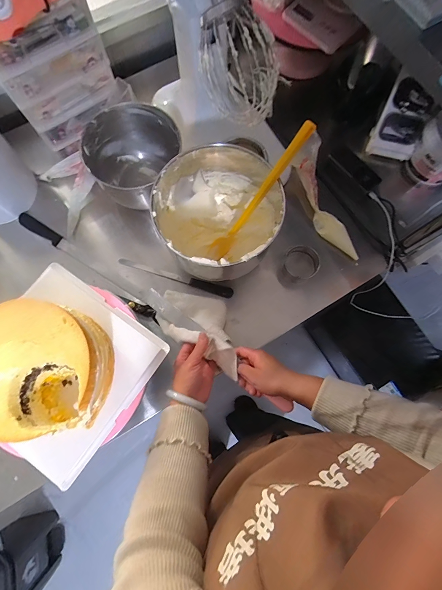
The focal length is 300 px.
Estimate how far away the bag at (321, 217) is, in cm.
70.3
